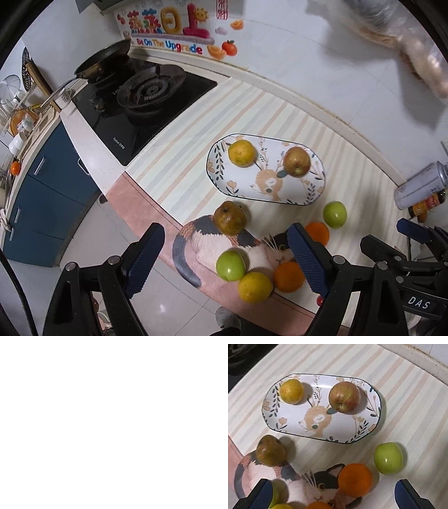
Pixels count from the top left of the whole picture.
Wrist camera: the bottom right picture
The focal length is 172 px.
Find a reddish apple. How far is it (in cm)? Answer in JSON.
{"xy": [344, 397], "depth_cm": 32.5}
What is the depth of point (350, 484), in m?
0.289
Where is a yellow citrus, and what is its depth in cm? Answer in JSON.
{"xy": [291, 391], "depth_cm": 36.2}
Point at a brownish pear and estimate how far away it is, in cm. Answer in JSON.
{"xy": [271, 451], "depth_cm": 32.0}
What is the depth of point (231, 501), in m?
1.162
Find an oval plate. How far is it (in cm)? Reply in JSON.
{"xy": [290, 429], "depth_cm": 37.3}
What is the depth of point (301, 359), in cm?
46.4
